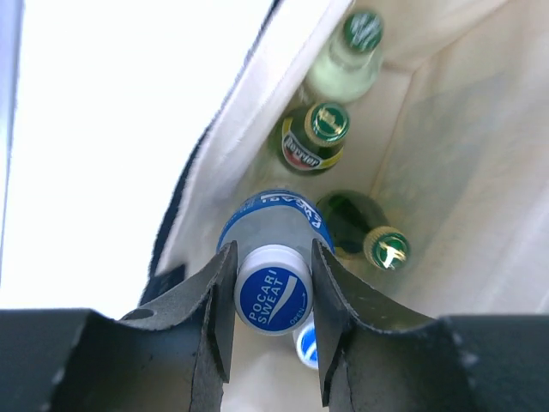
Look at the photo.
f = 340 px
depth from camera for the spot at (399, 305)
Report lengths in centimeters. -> Approximately 8 centimeters.
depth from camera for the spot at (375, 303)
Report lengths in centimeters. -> Approximately 8 centimeters.
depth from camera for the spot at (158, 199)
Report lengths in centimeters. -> Approximately 40 centimeters.
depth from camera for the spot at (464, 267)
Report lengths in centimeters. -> Approximately 20 centimeters.
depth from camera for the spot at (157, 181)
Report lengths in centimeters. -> Approximately 40 centimeters.
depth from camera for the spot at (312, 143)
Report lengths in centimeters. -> Approximately 25 centimeters.
